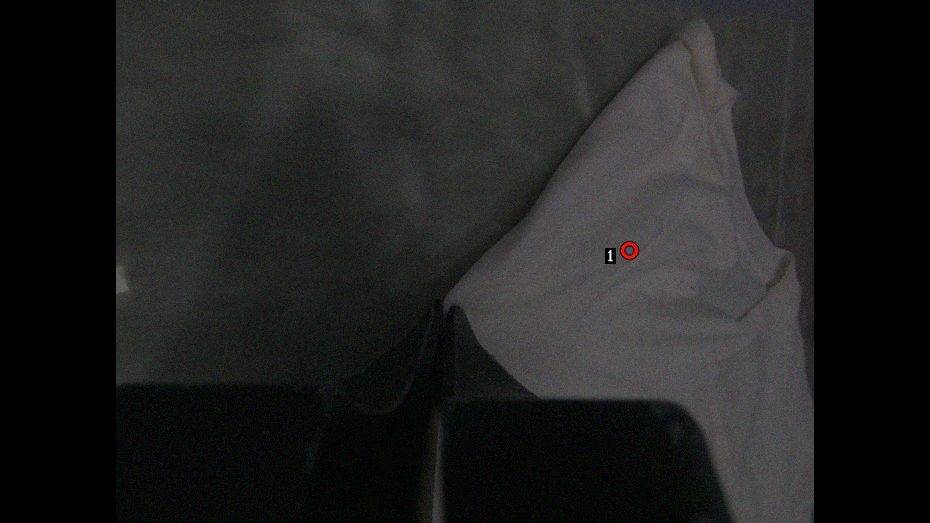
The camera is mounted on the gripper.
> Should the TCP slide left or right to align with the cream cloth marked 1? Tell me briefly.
Going by the photo, right.
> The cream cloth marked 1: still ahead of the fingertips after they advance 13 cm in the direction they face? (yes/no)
No
